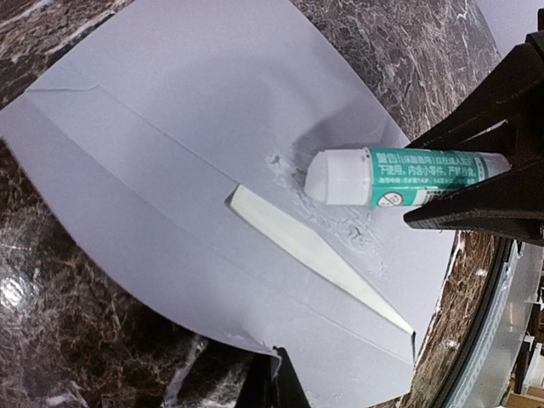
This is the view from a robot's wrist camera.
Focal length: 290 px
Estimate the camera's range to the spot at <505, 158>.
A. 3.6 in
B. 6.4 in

A

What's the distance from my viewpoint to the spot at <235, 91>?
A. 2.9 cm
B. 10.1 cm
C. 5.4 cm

B

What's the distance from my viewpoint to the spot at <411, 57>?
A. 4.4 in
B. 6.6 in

B

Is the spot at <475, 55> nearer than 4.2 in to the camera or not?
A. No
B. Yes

A

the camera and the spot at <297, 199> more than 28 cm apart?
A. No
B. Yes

A

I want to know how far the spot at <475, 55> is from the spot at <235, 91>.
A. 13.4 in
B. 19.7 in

A

